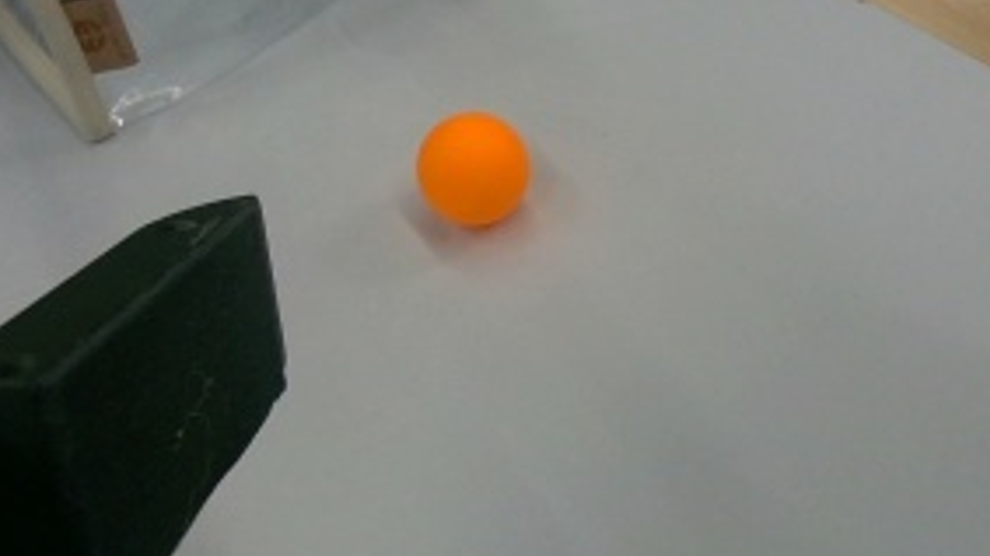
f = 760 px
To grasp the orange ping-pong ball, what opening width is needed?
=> 39 mm.
